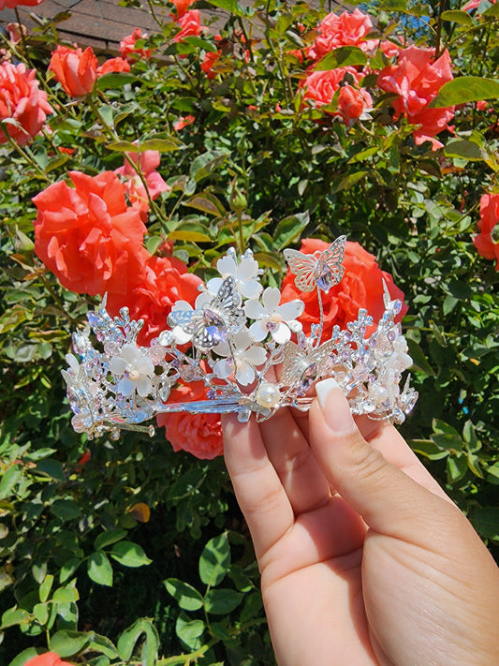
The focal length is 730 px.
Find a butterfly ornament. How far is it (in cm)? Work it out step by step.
Pixel: (317, 266)
Edges: (294, 273), (344, 258)
Apparent size = sqrt((344 - 294)^2 + (273 - 258)^2) = 52 px
Real size: about 2.1 cm
Distance = focal length * real size / apparent size = 730 * 2.1 / 52 = 29.5 cm
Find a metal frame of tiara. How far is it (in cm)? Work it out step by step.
Pixel: (239, 354)
Edges: (62, 371), (402, 334)
Apparent size = sqrt((402 - 62)^2 + (371 - 334)^2) = 342 px
Real size: about 14.2 cm
Distance = focal length * real size / apparent size = 730 * 14.2 / 342 = 30.3 cm
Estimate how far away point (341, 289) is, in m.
0.303
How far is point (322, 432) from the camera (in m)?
0.290
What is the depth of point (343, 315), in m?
0.308
